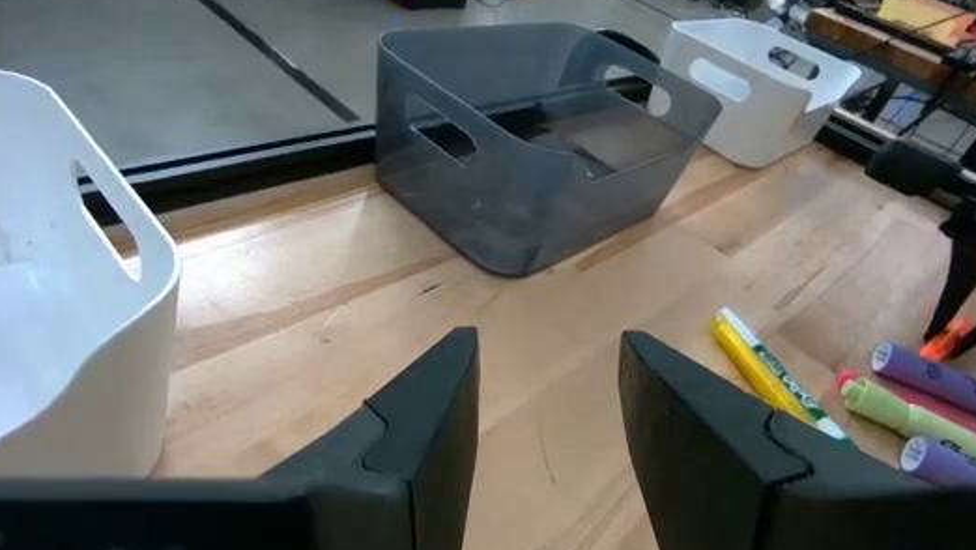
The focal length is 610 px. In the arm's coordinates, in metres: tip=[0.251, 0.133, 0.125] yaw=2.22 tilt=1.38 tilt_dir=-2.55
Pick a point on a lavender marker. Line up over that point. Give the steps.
Lavender marker: at (898, 363)
Where the gripper would land: below the picture
Error right in the picture: about 0.244 m
Error up in the picture: about 0.173 m
Picture right, in the arm's axes = (cos(yaw), sin(yaw)) = (cos(2.22), sin(2.22)) = (-0.605, 0.797)
Picture up, in the arm's axes = (-sin(yaw), cos(yaw)) = (-0.797, -0.605)
Move = error right * picture right + error up * picture up = 0.244 * (-0.605, 0.797) + 0.173 * (-0.797, -0.605) = (-0.286, 0.090) m
New position = tip + move = (0.251, 0.133) + (-0.286, 0.090) = (-0.035, 0.223) m
Distance to move = sqrt((-0.286)^2 + 0.090^2) = 0.300 m
Lined up to begin with (within 0.02 m)? 0.300 >= 0.02, so no
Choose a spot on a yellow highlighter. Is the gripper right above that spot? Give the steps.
Yellow highlighter: at (765, 382)
Where the gripper would land: below the picture
Error right in the picture: about 0.154 m
Error up in the picture: about 0.142 m
Picture right, in the arm's axes = (cos(yaw), sin(yaw)) = (cos(2.22), sin(2.22)) = (-0.605, 0.797)
Picture up, in the arm's axes = (-sin(yaw), cos(yaw)) = (-0.797, -0.605)
Move = error right * picture right + error up * picture up = 0.154 * (-0.605, 0.797) + 0.142 * (-0.797, -0.605) = (-0.206, 0.037) m
New position = tip + move = (0.251, 0.133) + (-0.206, 0.037) = (0.045, 0.170) m
Distance to move = sqrt((-0.206)^2 + 0.037^2) = 0.209 m
Lined up (within 0.02 m)? 0.209 >= 0.02, so no
